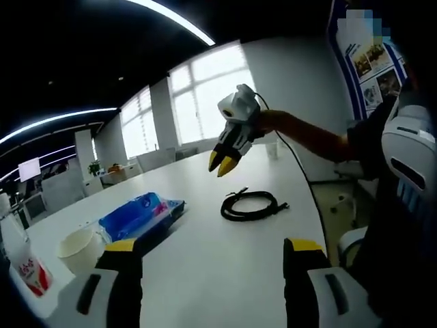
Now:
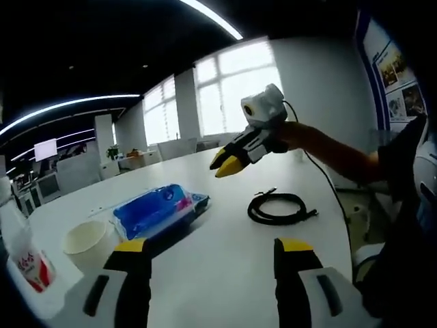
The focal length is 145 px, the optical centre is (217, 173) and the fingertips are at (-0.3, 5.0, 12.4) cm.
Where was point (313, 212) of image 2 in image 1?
[284, 205]
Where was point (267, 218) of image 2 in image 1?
[239, 215]
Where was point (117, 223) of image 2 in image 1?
[102, 231]
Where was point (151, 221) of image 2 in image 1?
[133, 227]
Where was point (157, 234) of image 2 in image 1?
[139, 238]
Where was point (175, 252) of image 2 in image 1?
[158, 254]
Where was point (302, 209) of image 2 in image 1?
[273, 203]
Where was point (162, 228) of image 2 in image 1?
[142, 233]
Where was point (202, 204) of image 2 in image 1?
[179, 209]
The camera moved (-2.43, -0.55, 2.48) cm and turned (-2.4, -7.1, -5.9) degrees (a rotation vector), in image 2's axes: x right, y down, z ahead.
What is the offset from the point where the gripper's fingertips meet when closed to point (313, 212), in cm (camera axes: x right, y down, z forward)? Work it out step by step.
Same point in image 1: (284, 205)
Lens distortion: too large to triangulate
Depth by eye: about 23.1 cm
Right of the camera: about 18.9 cm
Down from the camera: about 7.5 cm
Offset = (right, down, depth) - fingertips = (18.9, 7.5, 23.1) - (-0.3, 5.0, 12.4) = (19.2, 2.5, 10.7) cm
Between the fingers? no
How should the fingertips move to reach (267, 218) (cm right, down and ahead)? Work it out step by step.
Same point in image 1: (239, 215)
Lens distortion: too large to triangulate
Depth by eye: about 24.4 cm
Right of the camera: about 9.1 cm
Down from the camera: about 8.1 cm
Offset = (right, down, depth) - fingertips = (9.1, 8.1, 24.4) - (-0.3, 5.0, 12.4) = (9.4, 3.1, 12.0) cm
Between the fingers? no
